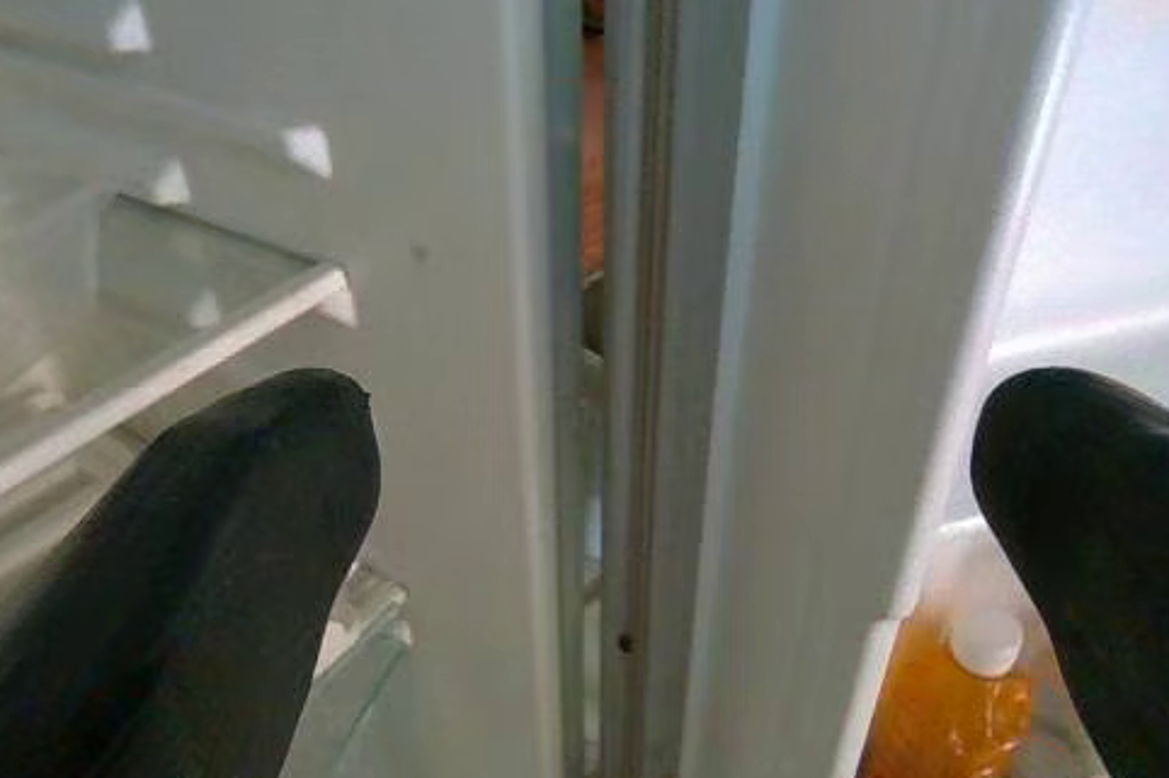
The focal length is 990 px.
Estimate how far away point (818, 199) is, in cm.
25.8
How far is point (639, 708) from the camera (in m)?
0.422
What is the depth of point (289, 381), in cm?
9.1
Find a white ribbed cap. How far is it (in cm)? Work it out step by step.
Position in the image: (983, 638)
Endpoints: (949, 643), (1022, 643)
Span in the image = 1022 - 949 = 73 px
True span ~ 3.0 cm
Distance = focal length * true span / span in the image = 990 * 3.0 / 73 = 40.7 cm
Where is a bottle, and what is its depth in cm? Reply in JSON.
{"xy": [951, 718], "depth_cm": 44.3}
